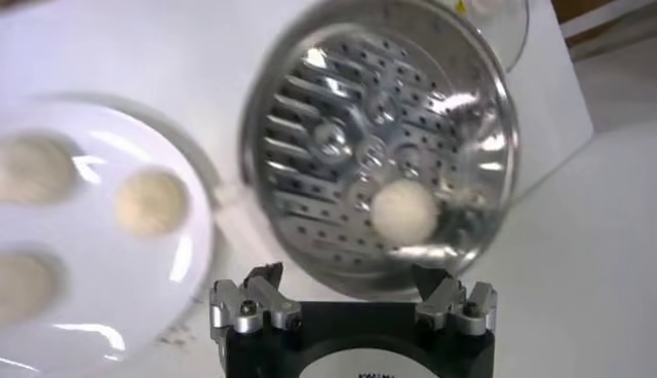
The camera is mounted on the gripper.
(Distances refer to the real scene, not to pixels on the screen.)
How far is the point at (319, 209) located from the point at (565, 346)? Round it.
about 71 centimeters
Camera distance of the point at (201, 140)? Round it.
about 46 centimeters
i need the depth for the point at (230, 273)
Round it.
about 48 centimeters
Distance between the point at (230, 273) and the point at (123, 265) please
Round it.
about 13 centimeters
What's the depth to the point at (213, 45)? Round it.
about 46 centimeters
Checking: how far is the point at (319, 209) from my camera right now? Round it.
about 37 centimeters
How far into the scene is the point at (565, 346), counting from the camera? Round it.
about 73 centimeters
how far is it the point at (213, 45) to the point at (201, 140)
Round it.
about 13 centimeters
